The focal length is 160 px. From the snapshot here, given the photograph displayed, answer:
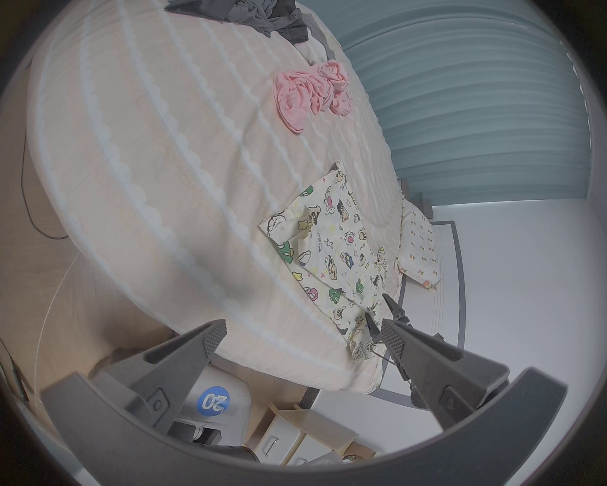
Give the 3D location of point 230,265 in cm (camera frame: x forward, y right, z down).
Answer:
(19.8, -9.1, 2.9)

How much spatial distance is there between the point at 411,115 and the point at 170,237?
167.1cm

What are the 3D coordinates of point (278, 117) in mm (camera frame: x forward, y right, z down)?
(269, -47, -245)

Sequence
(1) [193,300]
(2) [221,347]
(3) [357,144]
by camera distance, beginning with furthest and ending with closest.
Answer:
(3) [357,144] → (2) [221,347] → (1) [193,300]

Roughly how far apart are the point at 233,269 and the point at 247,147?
0.179 m

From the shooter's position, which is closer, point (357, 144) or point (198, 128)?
point (198, 128)

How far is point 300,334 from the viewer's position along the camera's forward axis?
0.288m

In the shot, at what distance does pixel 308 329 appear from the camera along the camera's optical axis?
0.999 feet

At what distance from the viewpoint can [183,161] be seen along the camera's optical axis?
15.4 centimetres

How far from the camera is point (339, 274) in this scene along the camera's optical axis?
1.241 ft

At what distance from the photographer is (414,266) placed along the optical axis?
2.970 feet

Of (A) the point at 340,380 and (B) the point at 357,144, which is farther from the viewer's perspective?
(B) the point at 357,144

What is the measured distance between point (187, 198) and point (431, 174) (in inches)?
74.95

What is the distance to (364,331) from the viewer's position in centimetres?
45.4

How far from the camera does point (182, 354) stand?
0.049m

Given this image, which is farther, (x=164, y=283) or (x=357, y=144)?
(x=357, y=144)

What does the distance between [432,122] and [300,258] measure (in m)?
1.600

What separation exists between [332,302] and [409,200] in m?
1.631

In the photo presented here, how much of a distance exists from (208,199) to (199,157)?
5.6 cm

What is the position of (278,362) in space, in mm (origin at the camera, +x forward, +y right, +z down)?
(255, -43, 216)

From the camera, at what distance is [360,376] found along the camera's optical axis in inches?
20.44

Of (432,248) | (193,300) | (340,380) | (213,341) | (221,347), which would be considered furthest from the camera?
(432,248)

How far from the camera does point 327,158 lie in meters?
0.363
